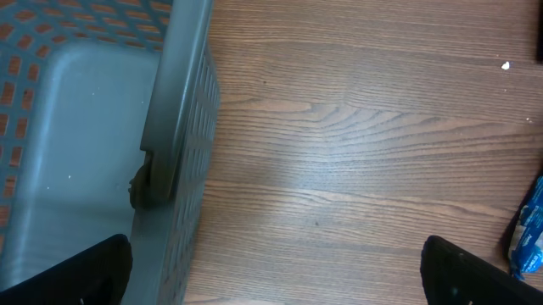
Measured along the approach axis, the fingertips are short of the grey basket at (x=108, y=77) by 32.4 cm.
Compared with the fingertips, the blue packet sits off to the side by 34.5 cm to the right.
To reach the grey basket, the hand has to go left.
The along-axis distance from the fingertips to the blue packet works out to 21.0 cm.
